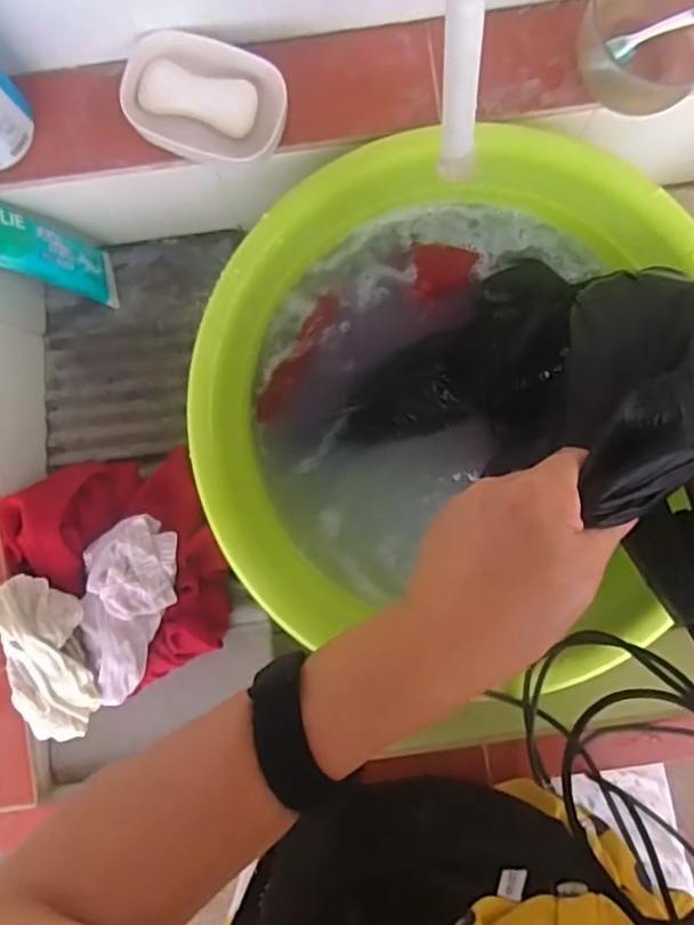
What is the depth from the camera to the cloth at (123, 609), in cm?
52.2
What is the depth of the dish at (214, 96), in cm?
51.5
